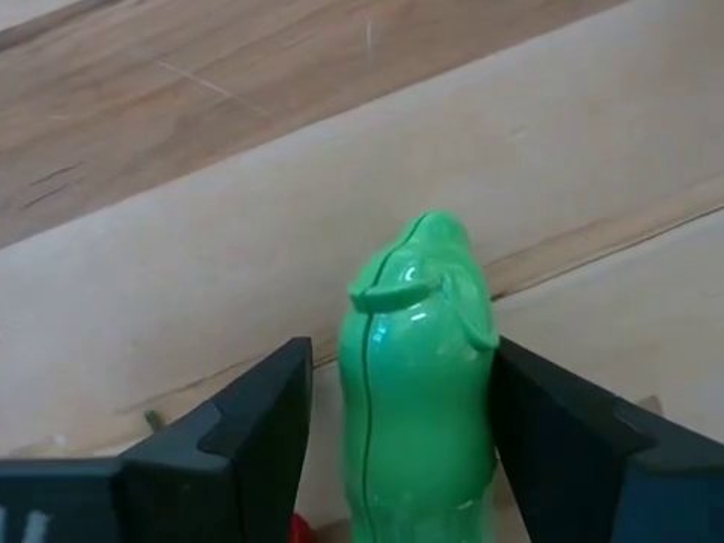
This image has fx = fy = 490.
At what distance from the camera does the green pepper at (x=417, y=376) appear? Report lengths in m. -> approximately 0.088 m
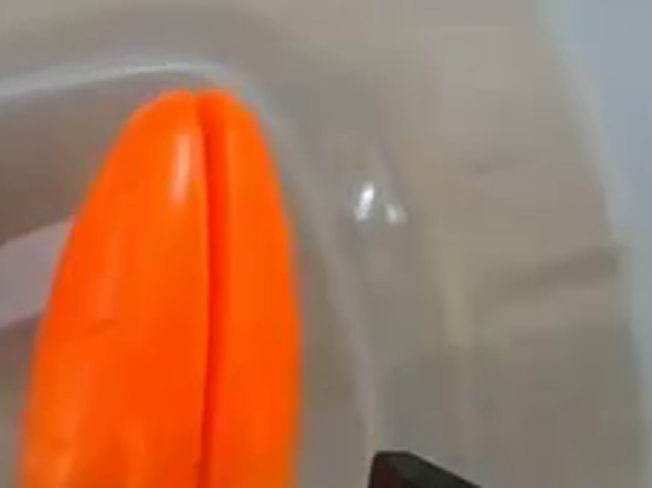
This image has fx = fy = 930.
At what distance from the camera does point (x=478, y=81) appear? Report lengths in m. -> approximately 0.167 m
